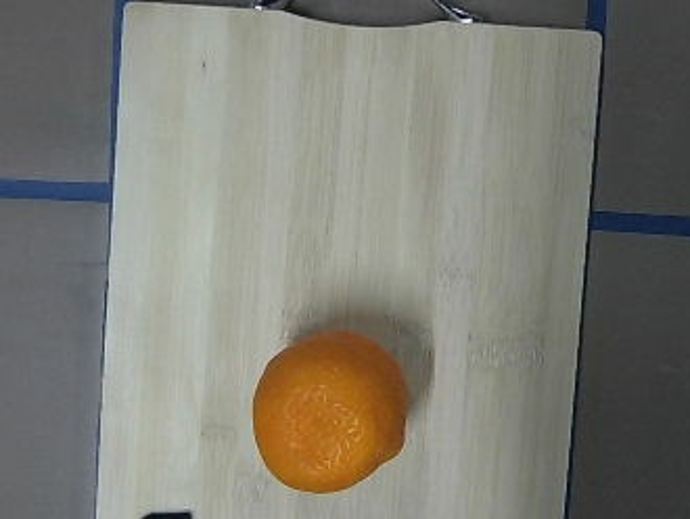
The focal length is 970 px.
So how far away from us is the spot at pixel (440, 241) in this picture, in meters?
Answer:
0.489 meters
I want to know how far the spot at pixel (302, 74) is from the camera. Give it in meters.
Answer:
0.487 meters
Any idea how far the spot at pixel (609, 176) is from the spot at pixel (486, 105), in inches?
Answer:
2.9 inches
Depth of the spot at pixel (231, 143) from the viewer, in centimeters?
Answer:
49.6 centimeters
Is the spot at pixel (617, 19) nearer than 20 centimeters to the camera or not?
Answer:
nope
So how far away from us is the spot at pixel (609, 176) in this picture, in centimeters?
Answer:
48.2 centimeters
